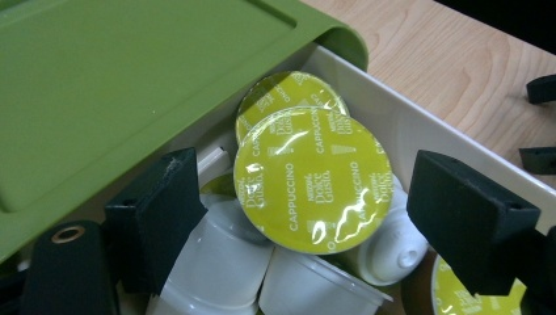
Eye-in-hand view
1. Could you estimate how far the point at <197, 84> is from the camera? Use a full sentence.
Measured from the camera, the point at <197, 84> is 10.3 cm away.
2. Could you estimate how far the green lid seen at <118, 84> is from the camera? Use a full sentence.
Measured from the camera, the green lid seen at <118, 84> is 10.4 cm away.
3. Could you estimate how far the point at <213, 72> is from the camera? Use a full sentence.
Measured from the camera, the point at <213, 72> is 10.7 cm away.
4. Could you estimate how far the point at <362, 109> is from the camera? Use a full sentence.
Measured from the camera, the point at <362, 109> is 13.1 cm away.
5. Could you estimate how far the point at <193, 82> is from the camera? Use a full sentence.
Measured from the camera, the point at <193, 82> is 10.4 cm away.
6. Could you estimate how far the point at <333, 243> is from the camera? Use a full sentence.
Measured from the camera, the point at <333, 243> is 8.5 cm away.
